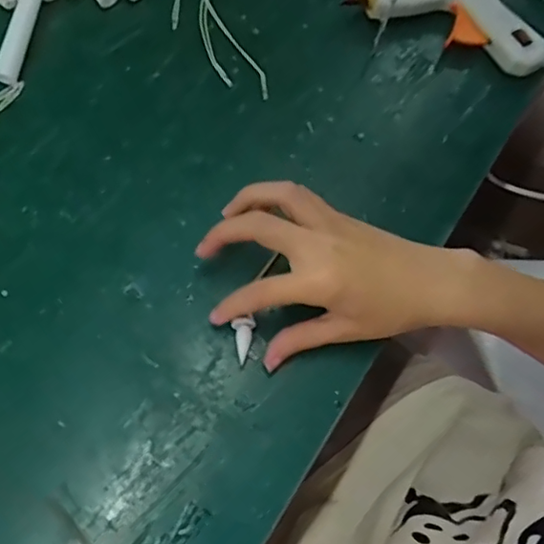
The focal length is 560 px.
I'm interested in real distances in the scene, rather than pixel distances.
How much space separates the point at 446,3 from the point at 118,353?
1.138 ft

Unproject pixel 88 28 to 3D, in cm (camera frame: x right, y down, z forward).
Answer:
(-14.2, -18.8, 41.9)

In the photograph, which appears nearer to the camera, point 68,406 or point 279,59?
point 68,406

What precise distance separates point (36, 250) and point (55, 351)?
7.0cm

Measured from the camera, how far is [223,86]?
0.415 meters

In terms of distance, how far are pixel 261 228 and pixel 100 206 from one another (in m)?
0.126

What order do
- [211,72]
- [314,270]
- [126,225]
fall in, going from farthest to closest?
[211,72] → [126,225] → [314,270]

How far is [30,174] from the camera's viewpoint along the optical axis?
38.0cm

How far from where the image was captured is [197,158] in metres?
0.391

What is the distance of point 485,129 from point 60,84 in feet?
1.022

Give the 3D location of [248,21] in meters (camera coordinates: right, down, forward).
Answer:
(-0.019, -0.197, 0.434)

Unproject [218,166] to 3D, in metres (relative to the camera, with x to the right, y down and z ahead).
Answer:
(-0.038, -0.074, 0.389)

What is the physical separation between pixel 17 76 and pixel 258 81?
0.583 ft

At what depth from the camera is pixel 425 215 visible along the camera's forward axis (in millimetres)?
392

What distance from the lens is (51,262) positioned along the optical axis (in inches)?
14.21

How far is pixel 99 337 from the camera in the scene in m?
0.349

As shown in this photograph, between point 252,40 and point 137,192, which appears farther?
point 252,40

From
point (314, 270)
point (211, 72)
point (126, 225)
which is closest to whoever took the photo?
point (314, 270)

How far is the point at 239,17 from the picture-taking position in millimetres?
435

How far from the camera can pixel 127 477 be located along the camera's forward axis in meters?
0.325

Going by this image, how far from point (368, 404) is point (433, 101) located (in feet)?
1.164

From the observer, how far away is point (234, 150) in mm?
395
